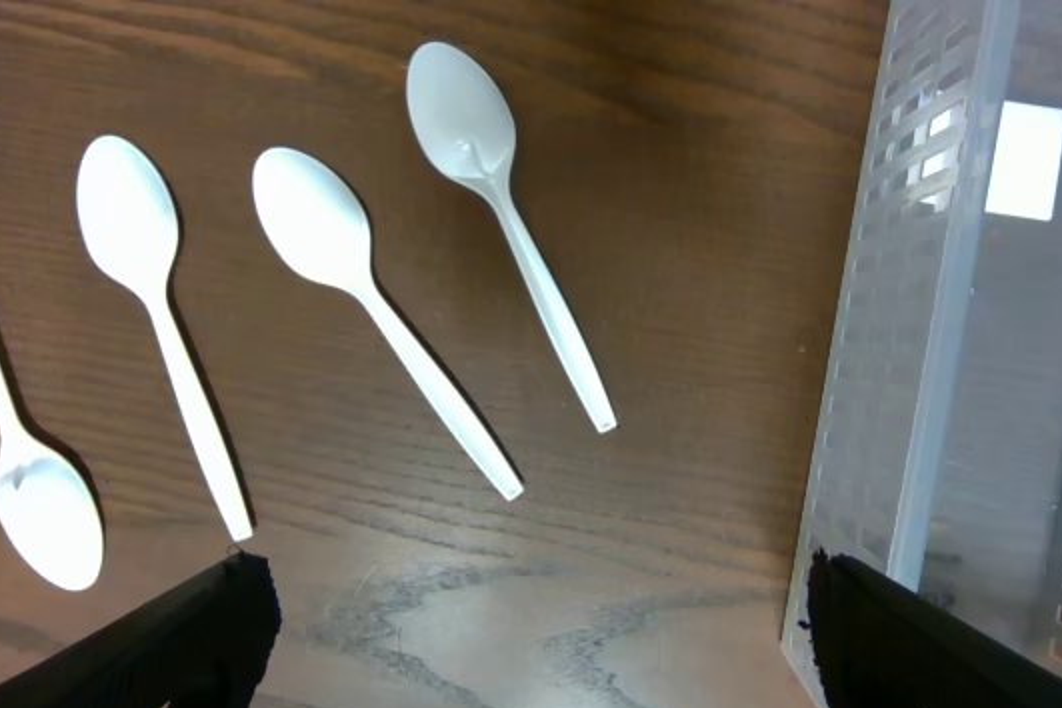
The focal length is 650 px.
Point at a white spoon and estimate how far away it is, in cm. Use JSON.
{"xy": [461, 117], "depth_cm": 25.5}
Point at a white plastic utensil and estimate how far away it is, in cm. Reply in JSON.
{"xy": [127, 217], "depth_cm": 25.4}
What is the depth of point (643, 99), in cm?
25.7
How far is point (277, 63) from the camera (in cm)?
25.5
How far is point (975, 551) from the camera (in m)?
0.264
